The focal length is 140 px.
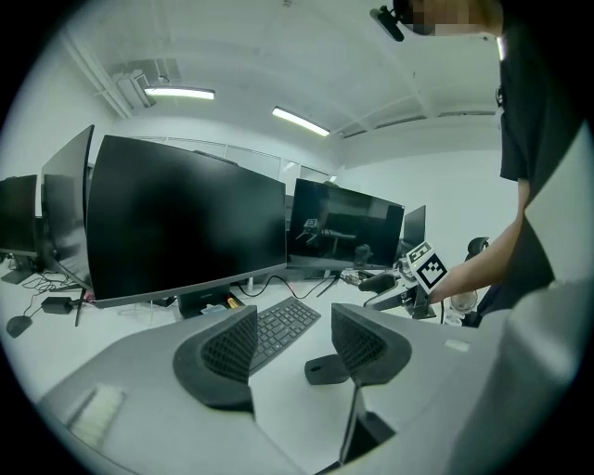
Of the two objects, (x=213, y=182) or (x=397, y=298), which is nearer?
(x=397, y=298)

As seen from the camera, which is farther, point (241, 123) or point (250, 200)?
point (241, 123)

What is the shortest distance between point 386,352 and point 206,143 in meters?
3.359

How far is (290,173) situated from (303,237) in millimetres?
2970

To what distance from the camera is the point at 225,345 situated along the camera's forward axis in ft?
0.225

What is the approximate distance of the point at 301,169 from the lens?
10.664 feet

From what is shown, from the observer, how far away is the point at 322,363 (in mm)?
241

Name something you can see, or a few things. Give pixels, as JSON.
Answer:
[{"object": "mouse", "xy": [325, 367]}]

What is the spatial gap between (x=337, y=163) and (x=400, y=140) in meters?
1.789

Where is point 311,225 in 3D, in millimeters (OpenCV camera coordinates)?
(58, -44, 560)

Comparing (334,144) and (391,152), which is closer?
(391,152)

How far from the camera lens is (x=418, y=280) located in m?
0.207

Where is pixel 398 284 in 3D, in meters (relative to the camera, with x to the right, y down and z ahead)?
(0.217, 0.102, 0.252)

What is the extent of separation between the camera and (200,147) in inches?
83.38

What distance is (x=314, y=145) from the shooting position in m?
3.240

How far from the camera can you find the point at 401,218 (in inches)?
26.15

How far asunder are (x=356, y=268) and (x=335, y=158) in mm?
3905

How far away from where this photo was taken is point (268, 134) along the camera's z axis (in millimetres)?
2670
